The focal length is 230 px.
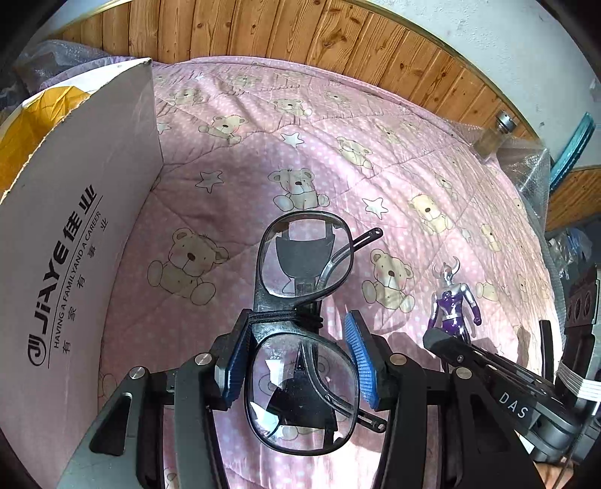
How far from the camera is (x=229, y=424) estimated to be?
0.117 metres

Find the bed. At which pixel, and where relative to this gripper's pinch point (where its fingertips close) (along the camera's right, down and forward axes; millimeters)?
(233,158), offset (-71, -137, 92)

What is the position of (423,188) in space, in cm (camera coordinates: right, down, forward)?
(17.9, -9.7, 29.0)

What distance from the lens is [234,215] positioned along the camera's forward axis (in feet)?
0.628

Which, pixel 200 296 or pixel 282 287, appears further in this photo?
pixel 200 296

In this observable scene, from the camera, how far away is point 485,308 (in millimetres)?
222

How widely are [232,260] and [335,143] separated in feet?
0.690

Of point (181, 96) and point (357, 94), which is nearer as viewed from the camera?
point (181, 96)

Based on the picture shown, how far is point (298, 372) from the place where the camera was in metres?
0.093

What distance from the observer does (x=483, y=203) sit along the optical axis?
0.349m

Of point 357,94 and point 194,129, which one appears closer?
point 194,129

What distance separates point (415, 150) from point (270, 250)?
1.195 feet

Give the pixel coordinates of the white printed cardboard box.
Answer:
(75, 241)

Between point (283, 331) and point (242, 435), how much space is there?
0.299 ft

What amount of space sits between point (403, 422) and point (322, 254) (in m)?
0.092

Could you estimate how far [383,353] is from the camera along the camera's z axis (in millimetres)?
80

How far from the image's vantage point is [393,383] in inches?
2.62

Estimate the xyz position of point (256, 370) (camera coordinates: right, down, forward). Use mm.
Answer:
(-20, 52, 94)

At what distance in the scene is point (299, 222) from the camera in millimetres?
136
